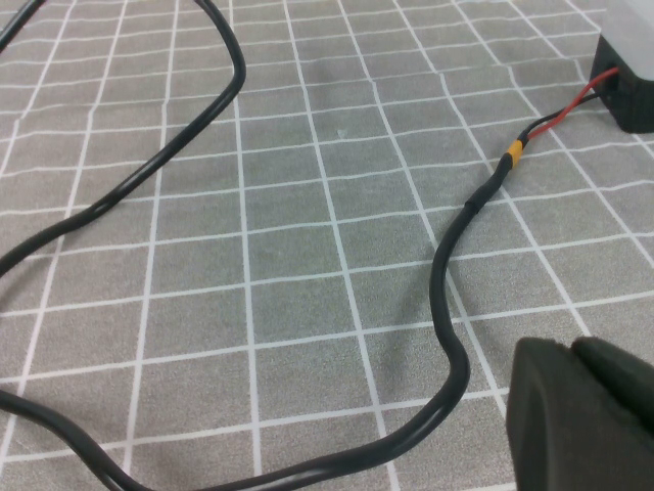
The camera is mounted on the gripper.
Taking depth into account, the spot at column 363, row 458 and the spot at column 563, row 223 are 17 centimeters apart.
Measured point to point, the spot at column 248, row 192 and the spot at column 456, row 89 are 16 centimeters apart.
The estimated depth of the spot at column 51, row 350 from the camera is 29 centimeters.
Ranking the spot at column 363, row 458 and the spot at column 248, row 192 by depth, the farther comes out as the spot at column 248, row 192.
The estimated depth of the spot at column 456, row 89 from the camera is 42 centimeters.
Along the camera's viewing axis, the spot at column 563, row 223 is 31 centimeters out.
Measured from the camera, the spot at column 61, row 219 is 35 centimeters away.
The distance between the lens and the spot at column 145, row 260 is 32 centimeters.
